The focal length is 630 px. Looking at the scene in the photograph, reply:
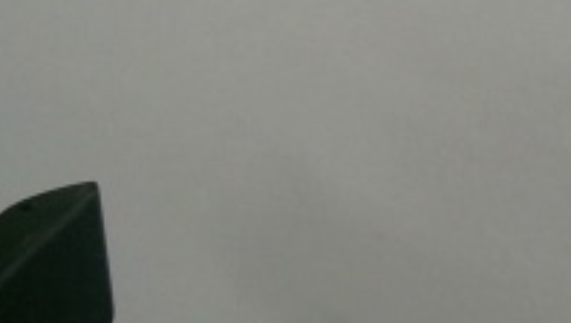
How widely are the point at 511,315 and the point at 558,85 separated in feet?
0.300

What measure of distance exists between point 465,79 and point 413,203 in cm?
5.7

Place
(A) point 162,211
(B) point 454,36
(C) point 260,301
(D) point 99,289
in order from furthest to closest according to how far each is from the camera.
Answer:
(B) point 454,36 > (A) point 162,211 > (C) point 260,301 > (D) point 99,289

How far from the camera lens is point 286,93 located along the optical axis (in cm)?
24.2

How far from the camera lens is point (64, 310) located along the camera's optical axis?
0.081 meters

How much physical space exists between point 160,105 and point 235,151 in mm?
39

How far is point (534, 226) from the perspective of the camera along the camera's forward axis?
0.196 m

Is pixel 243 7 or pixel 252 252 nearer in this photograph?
pixel 252 252

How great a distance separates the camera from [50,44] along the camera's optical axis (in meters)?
0.277

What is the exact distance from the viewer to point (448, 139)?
219 mm

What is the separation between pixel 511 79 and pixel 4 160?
0.194m

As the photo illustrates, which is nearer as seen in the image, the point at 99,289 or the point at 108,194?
the point at 99,289

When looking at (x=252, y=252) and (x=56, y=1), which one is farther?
(x=56, y=1)

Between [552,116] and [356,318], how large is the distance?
0.101m

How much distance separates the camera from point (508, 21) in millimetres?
244

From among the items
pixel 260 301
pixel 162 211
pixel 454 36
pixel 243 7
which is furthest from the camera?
pixel 243 7

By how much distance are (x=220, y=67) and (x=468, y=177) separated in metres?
0.108

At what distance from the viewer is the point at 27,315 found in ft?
0.239

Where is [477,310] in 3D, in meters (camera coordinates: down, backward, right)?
(0.045, -0.185, 0.058)

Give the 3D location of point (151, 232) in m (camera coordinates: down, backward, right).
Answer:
(0.024, -0.219, -0.045)

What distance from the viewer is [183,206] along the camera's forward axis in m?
0.222

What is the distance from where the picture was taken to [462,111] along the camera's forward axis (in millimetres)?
225

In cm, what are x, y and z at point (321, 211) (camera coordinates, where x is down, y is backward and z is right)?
(1.7, -21.2, 1.3)
